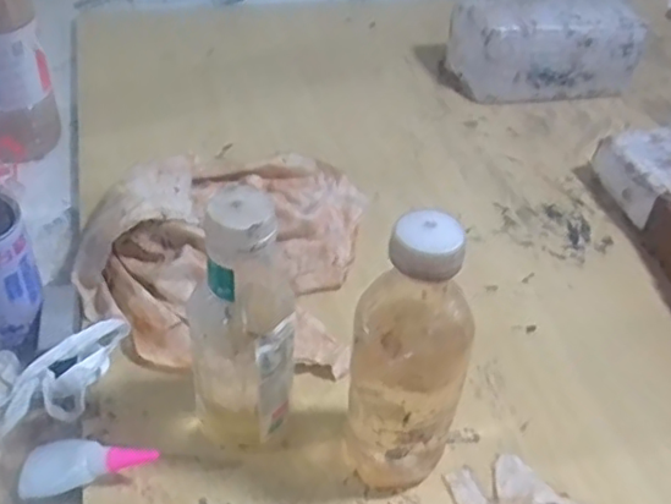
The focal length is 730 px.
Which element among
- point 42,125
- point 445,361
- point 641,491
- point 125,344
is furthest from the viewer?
point 42,125

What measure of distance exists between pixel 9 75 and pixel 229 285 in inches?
16.90

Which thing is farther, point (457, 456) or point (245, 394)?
point (457, 456)

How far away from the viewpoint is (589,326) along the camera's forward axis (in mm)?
643

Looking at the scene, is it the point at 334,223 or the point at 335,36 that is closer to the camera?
the point at 334,223

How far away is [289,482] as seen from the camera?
510 mm

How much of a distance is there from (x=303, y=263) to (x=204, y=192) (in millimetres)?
132

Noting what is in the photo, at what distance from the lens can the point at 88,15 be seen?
1010 millimetres

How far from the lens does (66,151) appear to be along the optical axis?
791 millimetres

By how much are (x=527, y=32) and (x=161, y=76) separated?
444 mm

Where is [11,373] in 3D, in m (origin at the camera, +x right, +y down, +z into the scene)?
(-0.255, 0.096, 0.577)

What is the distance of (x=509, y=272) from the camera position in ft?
2.241

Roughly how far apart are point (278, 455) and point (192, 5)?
0.756 meters

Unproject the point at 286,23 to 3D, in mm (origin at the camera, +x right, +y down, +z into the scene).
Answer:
(-68, -318, 1023)

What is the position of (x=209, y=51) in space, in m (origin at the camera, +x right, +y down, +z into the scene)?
(-0.165, -0.262, 0.962)

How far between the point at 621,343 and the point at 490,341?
0.117 meters

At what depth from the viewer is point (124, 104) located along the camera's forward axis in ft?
2.817

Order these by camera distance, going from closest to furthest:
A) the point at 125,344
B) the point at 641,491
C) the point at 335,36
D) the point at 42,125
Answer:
the point at 641,491, the point at 125,344, the point at 42,125, the point at 335,36

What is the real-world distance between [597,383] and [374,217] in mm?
259

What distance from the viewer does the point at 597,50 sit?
884 millimetres

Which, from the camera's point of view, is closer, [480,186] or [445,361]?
[445,361]

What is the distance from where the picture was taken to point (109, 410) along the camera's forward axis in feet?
1.756

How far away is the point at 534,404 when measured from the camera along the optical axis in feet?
1.872
